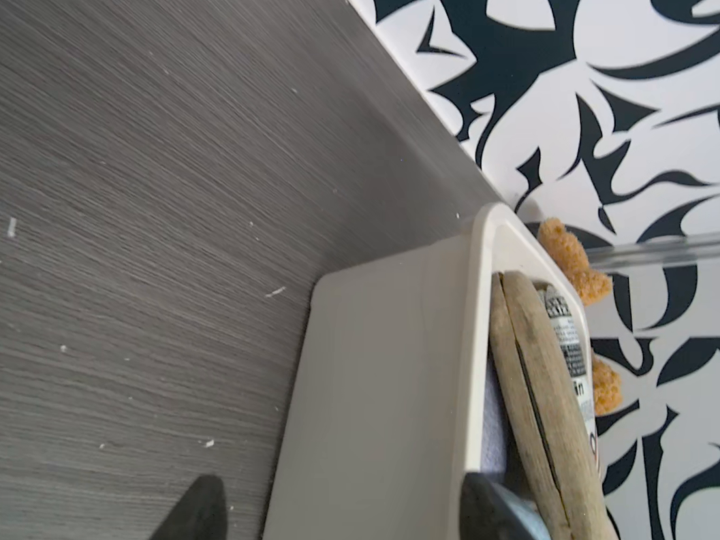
### Estimate depth: the box wall at <372, 345>. [millimetres] Just the number.
333

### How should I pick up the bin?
Grip it by the rim and keep it level.

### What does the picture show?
A white bin holding a long wooden-looking piece and other items sits on a dark wood-grain surface, beside a black-and-white patterned backdrop with fuzzy orange pieces.

